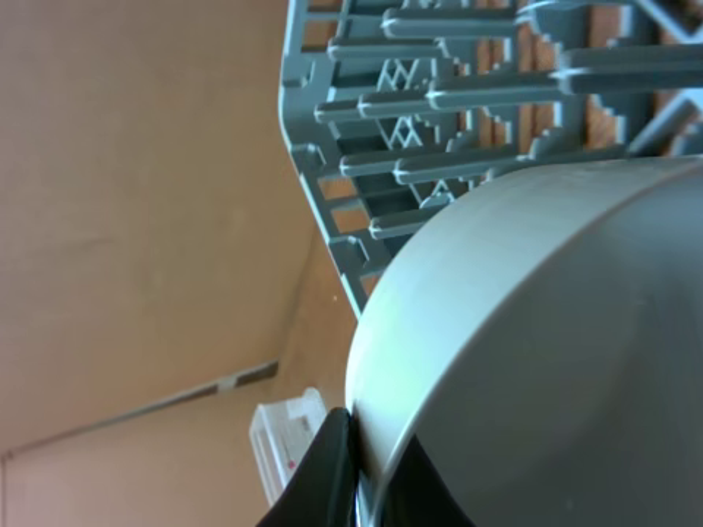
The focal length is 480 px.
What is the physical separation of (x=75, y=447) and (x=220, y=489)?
360 millimetres

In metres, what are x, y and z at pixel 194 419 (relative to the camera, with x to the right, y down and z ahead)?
(-0.416, 0.413, 1.272)

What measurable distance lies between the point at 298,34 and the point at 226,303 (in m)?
0.535

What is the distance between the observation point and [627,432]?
13.9cm

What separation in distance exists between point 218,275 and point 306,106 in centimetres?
37.9

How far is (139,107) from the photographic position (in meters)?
0.423

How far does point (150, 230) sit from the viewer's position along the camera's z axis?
569 mm

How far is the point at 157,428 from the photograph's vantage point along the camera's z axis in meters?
1.233

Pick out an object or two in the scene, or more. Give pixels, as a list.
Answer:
- white bowl [592,337]

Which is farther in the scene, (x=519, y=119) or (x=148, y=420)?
(x=148, y=420)

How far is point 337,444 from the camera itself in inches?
3.02

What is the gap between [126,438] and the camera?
119.9cm

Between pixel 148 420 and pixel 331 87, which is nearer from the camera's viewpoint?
pixel 331 87

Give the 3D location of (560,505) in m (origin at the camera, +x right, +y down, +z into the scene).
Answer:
(0.062, 0.072, 0.137)

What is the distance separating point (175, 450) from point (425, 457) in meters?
1.312

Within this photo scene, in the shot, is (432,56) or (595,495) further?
(432,56)

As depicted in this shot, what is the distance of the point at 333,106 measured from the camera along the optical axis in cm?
35.0

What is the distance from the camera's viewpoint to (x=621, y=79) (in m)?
0.163
